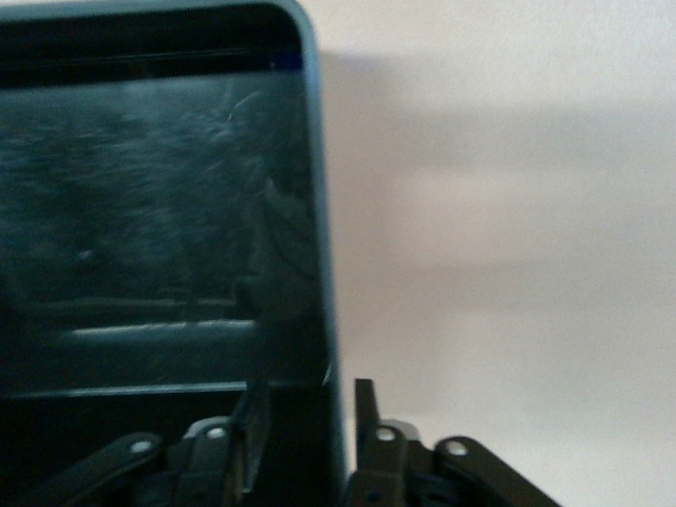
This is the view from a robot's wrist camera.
Operator: How far do you have to raise or lower the gripper, in its own frame, to point straight at the black box at (158, 210)? (in cm)
Robot: 7.7 cm up
Operator: What forward distance along the approach axis separates the fingertips from the black box at (158, 210)? (in cm)
Robot: 8.1 cm
